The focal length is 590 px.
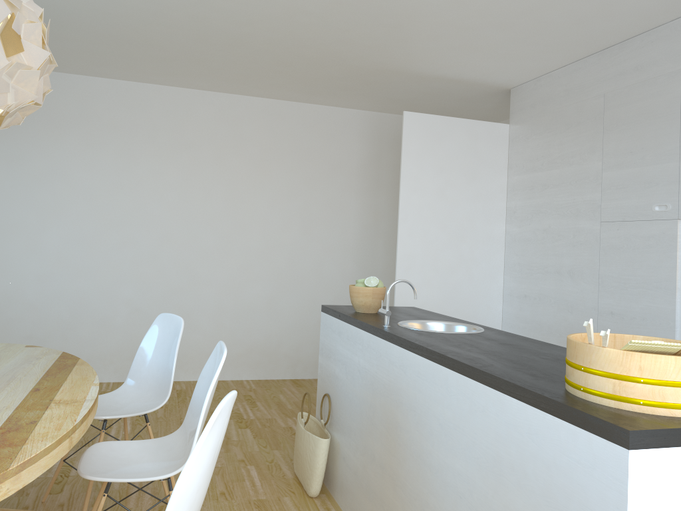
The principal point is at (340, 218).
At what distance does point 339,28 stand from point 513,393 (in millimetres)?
2815

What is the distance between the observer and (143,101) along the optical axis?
17.6ft

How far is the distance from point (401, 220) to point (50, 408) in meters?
3.12

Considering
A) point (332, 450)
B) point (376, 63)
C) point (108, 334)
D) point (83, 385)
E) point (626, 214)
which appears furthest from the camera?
point (108, 334)

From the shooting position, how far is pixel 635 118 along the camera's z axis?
3623 mm

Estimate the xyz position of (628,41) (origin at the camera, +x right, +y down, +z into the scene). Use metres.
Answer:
(1.82, -1.11, 3.71)

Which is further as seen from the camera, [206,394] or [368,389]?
[368,389]

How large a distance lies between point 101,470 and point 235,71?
137 inches

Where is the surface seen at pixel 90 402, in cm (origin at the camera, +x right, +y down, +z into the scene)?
(-85, 63, 200)

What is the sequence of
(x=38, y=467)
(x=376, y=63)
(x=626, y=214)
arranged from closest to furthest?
(x=38, y=467)
(x=626, y=214)
(x=376, y=63)

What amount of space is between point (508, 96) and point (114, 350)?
4159 millimetres

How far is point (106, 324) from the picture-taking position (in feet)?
17.1

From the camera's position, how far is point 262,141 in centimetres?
569

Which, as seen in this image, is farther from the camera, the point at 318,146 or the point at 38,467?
the point at 318,146

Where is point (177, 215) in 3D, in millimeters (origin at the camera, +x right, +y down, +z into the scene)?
(-1501, -22, 5433)

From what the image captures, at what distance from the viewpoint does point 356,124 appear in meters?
5.98

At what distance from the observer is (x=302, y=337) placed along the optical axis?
18.8 feet

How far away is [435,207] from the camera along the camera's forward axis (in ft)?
15.5

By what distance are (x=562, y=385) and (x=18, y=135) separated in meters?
4.96

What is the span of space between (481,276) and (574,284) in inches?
35.3

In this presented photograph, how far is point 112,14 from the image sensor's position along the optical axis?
3751 millimetres

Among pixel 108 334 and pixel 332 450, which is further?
pixel 108 334

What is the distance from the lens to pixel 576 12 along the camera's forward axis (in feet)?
11.0
